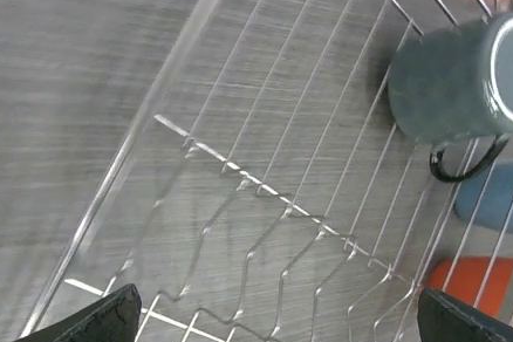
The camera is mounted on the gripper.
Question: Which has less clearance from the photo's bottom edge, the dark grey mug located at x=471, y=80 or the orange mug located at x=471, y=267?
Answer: The orange mug

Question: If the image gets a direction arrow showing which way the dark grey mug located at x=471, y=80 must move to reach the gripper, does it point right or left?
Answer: Left

